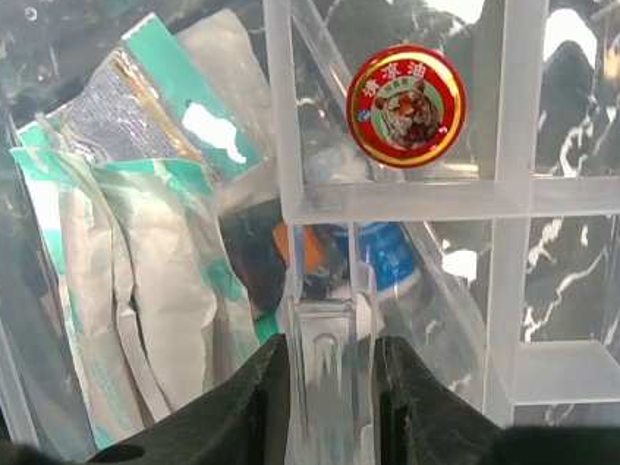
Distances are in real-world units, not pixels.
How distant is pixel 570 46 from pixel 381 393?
0.844 feet

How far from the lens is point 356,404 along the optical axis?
14.9cm

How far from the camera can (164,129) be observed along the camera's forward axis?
0.943 feet

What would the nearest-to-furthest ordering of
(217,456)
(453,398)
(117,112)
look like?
(217,456)
(453,398)
(117,112)

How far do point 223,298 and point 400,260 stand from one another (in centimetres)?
15.7

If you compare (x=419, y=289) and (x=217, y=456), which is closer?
(x=217, y=456)

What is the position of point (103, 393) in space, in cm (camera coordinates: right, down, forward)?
(-5.4, 4.2, 15.3)

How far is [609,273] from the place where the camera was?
0.971 ft

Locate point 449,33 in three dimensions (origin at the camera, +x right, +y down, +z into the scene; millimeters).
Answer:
(71, -100, 293)

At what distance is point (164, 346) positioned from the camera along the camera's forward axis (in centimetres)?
15.0

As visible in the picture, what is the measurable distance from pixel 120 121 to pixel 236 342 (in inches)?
6.62

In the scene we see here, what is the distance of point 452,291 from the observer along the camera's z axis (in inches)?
12.48

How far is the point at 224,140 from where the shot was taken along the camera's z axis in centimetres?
29.8

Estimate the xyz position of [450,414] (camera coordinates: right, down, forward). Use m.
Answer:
(0.022, 0.028, 0.086)

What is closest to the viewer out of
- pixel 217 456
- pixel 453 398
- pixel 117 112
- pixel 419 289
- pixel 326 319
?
pixel 217 456

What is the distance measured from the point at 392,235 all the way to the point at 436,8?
11.5 cm

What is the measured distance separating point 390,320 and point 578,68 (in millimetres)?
168

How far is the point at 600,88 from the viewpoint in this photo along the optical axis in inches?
11.83

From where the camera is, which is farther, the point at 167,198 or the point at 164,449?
the point at 167,198

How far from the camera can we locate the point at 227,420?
0.086 m

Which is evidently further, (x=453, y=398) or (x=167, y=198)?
(x=167, y=198)

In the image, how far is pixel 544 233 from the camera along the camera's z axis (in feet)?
1.014
